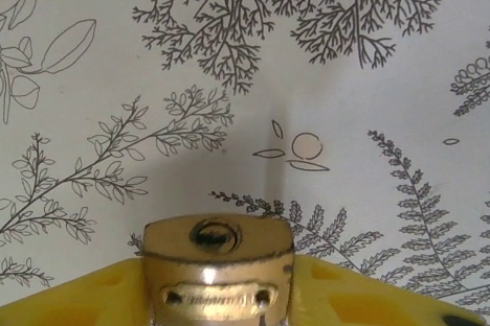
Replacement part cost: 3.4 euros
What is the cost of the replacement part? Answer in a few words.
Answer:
3.4 euros
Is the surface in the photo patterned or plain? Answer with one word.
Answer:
Patterned
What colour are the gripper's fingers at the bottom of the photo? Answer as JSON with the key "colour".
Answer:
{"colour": "yellow"}
gripper-frame offset to the brass padlock at pixel (218, 258) in cm?
Answer:
right by 0.0 cm / up by 1.7 cm / back by 1.2 cm
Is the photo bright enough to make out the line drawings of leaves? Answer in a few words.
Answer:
Yes, they are clearly visible
